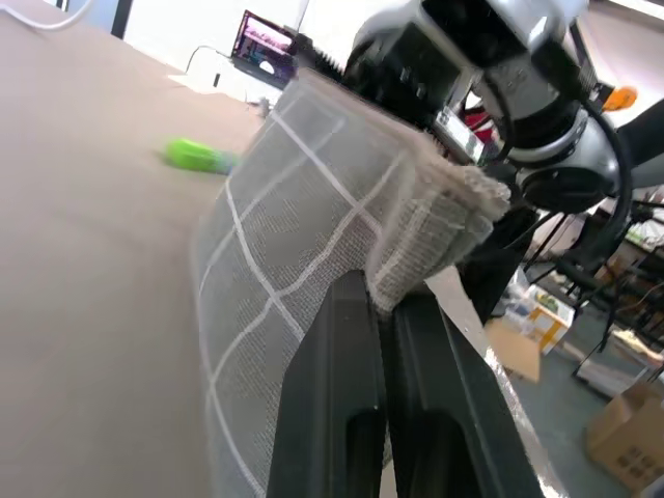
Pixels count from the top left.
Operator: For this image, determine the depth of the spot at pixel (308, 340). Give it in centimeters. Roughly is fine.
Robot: It's about 7 centimeters away.
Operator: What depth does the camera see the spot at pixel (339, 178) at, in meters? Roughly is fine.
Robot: The camera is 0.13 meters from the spot at pixel (339, 178).
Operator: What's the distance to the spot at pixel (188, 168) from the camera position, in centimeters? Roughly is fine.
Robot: The depth is 34 centimeters.
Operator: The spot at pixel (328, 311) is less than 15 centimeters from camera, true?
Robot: Yes.
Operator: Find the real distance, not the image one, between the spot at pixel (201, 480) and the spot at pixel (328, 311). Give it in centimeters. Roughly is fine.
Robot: ~9 centimeters
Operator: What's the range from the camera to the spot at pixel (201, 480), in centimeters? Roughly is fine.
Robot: Its depth is about 12 centimeters.
